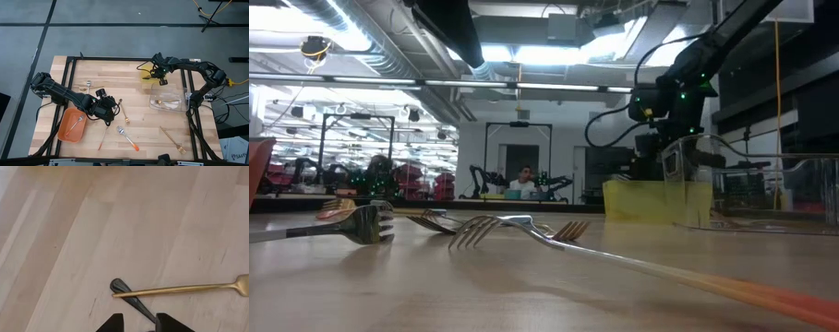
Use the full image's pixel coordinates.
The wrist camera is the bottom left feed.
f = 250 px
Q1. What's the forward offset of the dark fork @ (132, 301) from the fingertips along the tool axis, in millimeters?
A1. 172 millimeters

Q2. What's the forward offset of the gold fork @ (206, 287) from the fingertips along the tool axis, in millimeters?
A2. 160 millimeters

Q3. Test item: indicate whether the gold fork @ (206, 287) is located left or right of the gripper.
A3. right

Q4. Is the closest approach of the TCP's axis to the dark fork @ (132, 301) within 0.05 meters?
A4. no

